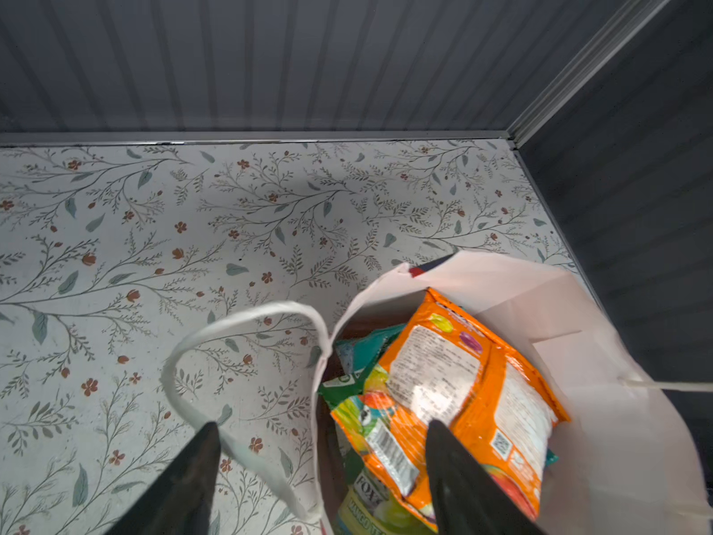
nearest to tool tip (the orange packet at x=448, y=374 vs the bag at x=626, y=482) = The orange packet.
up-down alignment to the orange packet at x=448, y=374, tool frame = Down by 59 mm.
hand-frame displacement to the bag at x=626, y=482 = Right by 184 mm, down by 101 mm, forward by 44 mm.
